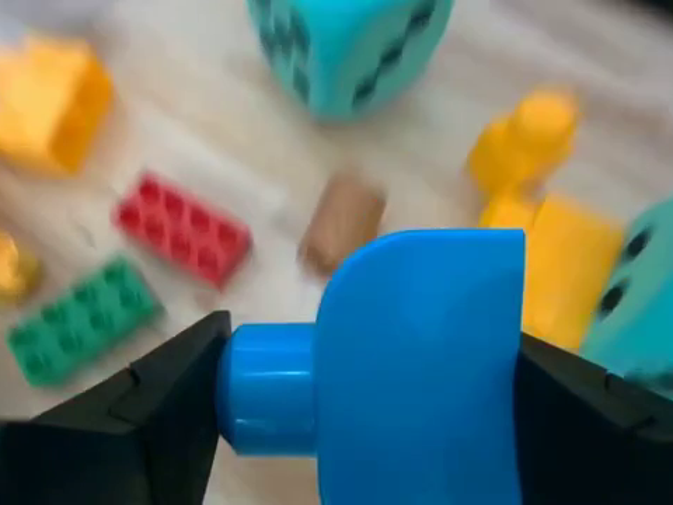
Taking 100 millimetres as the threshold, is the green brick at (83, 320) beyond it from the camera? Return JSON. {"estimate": true}
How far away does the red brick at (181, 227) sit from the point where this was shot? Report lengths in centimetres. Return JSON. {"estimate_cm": 22.0}
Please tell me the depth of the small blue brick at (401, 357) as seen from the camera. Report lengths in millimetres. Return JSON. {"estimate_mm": 82}
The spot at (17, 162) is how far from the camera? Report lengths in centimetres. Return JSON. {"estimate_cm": 24.3}
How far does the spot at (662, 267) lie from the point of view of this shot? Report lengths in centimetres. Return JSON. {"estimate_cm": 17.7}
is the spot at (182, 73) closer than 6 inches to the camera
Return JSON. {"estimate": false}
